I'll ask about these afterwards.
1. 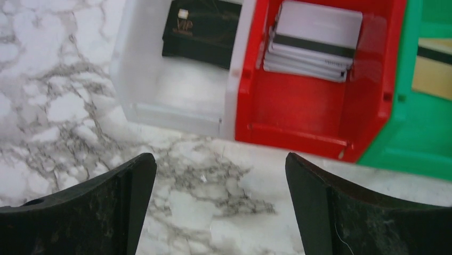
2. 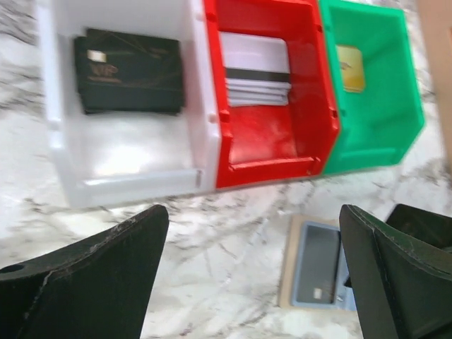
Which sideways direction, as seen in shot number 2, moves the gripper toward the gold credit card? right
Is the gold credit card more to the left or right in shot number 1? right
